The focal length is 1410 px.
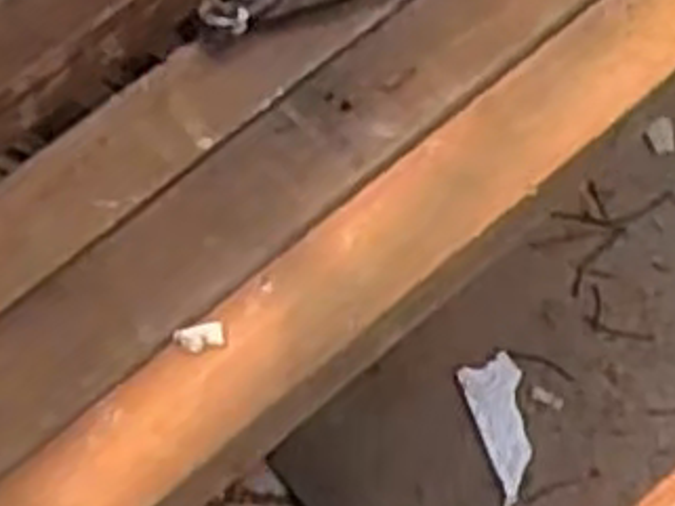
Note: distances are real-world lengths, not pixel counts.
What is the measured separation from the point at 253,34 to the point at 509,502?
777mm

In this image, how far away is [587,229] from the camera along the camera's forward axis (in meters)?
1.478

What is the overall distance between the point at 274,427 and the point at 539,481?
78.4 cm

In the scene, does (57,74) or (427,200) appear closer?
(427,200)

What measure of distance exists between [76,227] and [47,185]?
0.033m

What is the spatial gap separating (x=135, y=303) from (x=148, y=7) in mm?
172

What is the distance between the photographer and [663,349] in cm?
142.3

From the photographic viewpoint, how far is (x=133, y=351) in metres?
0.644

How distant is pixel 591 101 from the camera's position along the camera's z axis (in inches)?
26.11

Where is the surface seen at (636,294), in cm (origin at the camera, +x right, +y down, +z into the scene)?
(30.8, 4.4, 144.5)

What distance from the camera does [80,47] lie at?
0.735 meters

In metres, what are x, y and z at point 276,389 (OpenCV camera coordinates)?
(-0.026, 0.060, 0.635)

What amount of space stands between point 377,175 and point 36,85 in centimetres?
19.1

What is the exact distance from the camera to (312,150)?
2.173 feet

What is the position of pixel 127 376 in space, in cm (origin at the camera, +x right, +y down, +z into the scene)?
(-9.2, 5.4, 63.9)

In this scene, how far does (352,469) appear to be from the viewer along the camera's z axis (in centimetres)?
140.5

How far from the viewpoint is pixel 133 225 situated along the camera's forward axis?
67.4cm

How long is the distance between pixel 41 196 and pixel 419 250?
0.609ft

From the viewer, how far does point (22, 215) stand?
69.2 cm
